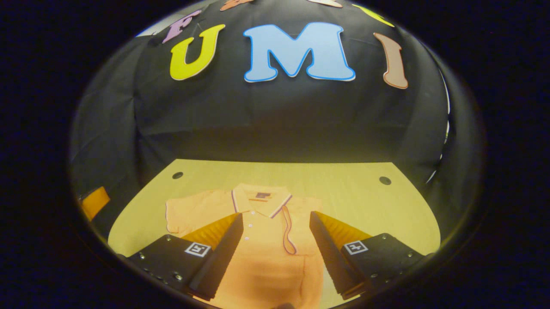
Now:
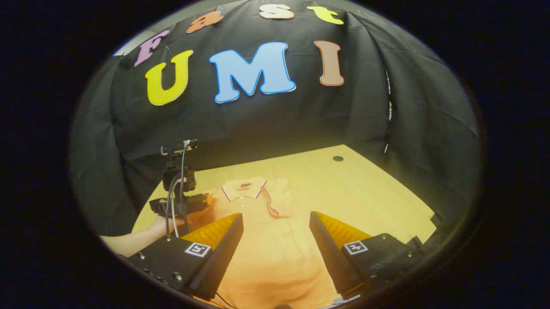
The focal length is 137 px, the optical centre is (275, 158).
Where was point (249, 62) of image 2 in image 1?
[294, 38]
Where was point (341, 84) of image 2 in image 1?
[405, 88]
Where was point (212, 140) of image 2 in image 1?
[235, 128]
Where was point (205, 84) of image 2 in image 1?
[235, 60]
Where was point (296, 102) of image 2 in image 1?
[352, 98]
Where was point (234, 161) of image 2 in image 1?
[258, 158]
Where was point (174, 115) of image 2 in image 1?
[194, 93]
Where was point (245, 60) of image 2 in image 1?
[289, 36]
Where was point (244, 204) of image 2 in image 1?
[253, 222]
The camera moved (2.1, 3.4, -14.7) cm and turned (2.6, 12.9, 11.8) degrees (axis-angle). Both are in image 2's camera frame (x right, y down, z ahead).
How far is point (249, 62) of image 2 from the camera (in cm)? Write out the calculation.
Same point in image 1: (294, 38)
Lens distortion: too large to triangulate
Depth ≈ 42.0 cm
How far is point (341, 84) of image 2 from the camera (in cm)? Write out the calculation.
Same point in image 1: (405, 88)
Lens distortion: too large to triangulate
Depth ≈ 52.3 cm
